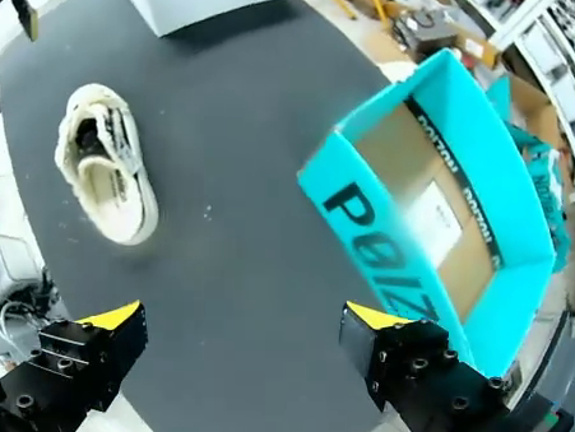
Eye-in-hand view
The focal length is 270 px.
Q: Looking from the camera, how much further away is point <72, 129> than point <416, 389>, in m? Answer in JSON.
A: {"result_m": 0.189}
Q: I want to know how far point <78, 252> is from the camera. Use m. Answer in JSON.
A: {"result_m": 0.296}
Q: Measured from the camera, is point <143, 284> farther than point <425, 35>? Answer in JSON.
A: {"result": false}
